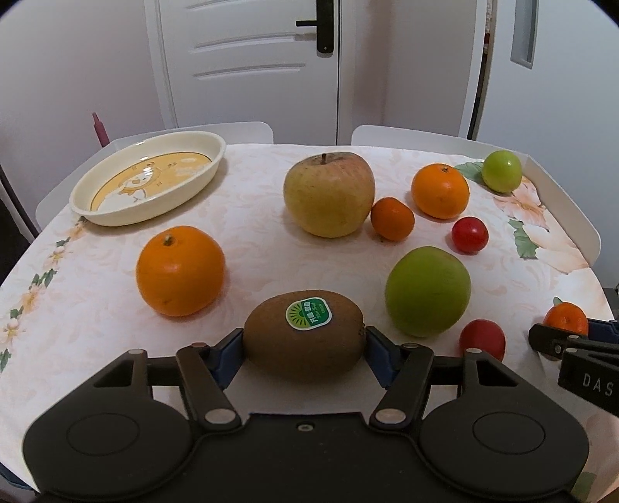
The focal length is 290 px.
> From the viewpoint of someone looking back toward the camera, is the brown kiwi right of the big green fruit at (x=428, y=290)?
Yes.
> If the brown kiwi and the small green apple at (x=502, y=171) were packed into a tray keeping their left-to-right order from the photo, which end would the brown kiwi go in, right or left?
Left.
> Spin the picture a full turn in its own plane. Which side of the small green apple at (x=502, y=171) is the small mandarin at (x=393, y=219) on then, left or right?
Left.
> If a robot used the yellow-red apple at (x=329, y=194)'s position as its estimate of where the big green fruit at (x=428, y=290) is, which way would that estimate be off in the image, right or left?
Left.
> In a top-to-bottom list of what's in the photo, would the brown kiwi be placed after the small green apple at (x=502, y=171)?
Yes.
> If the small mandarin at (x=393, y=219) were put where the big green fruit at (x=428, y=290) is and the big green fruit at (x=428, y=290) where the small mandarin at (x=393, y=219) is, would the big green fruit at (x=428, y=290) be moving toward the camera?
No.
